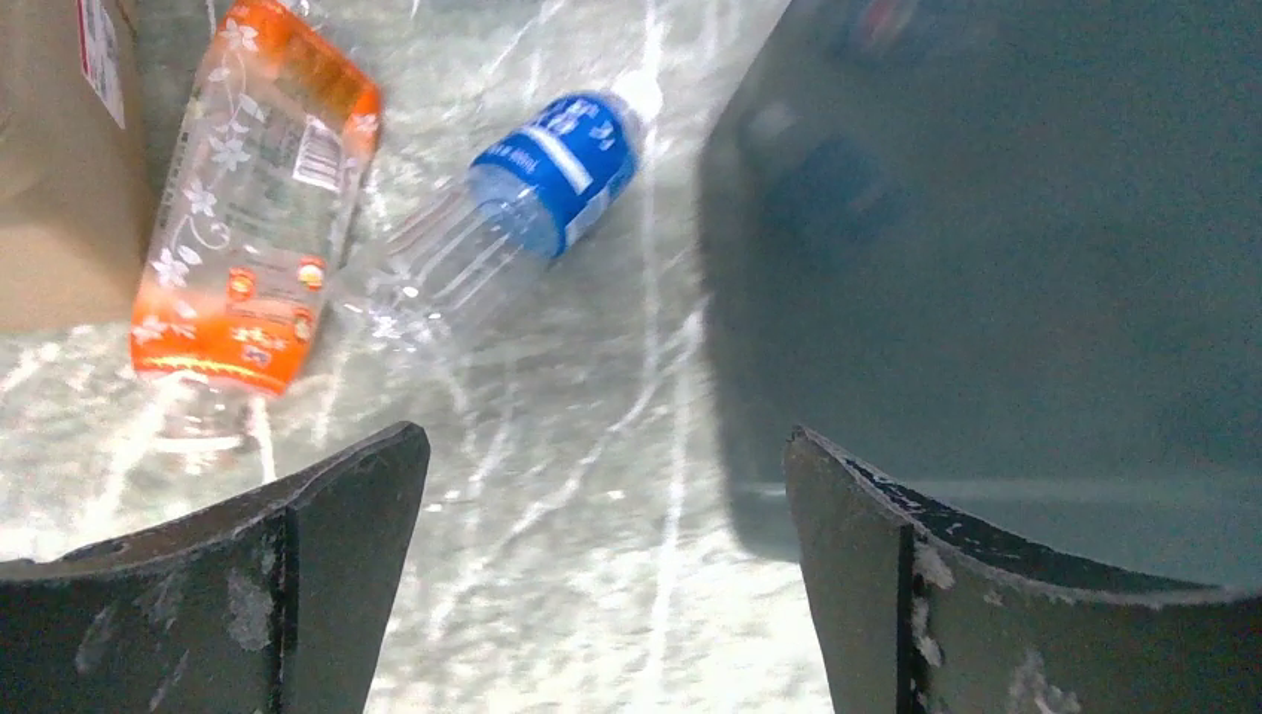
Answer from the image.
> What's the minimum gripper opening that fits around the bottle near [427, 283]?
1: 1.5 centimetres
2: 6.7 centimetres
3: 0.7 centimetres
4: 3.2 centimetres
2
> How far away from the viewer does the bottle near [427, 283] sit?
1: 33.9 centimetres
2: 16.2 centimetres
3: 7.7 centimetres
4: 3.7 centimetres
1
